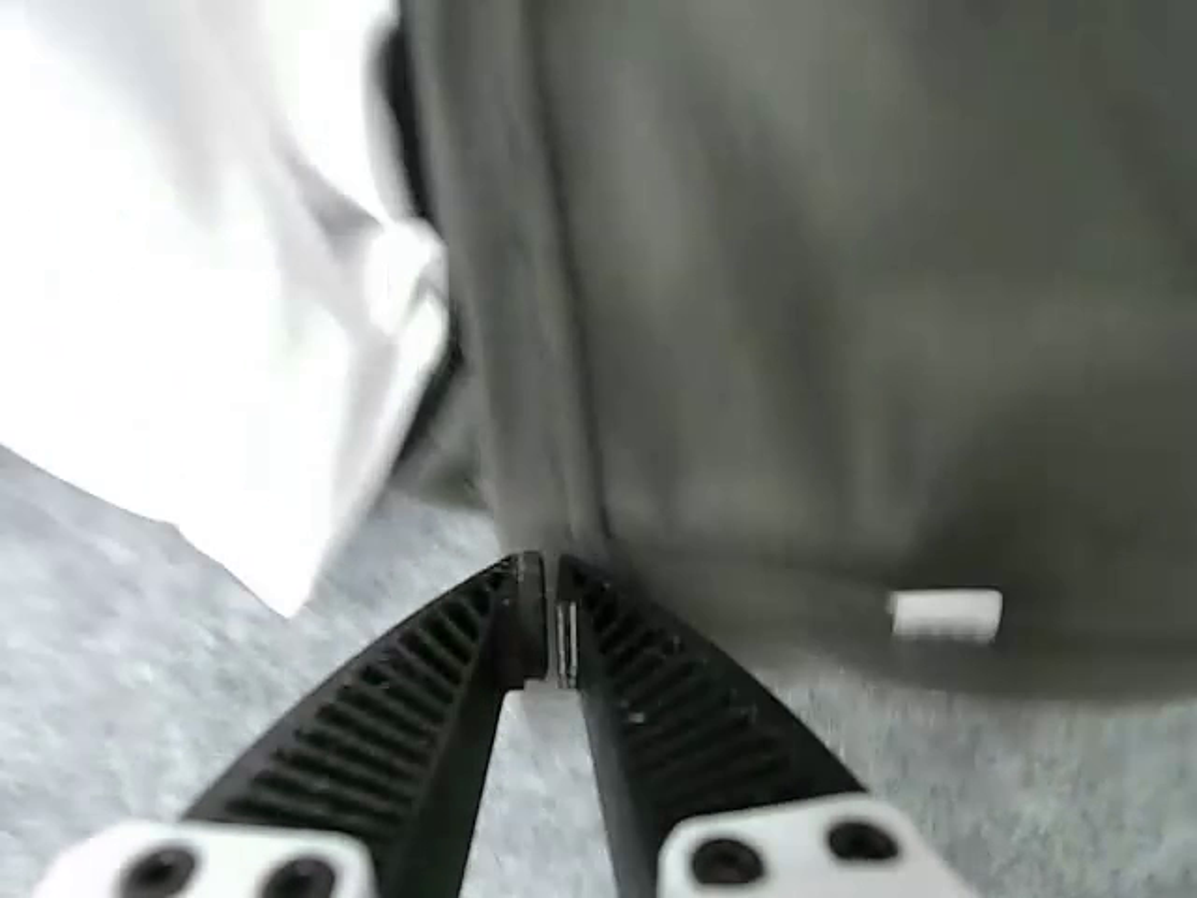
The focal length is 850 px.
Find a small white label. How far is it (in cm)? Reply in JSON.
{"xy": [943, 612], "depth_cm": 13.9}
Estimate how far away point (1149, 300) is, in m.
0.127
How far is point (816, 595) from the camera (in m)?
0.140
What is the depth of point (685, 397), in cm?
13.7
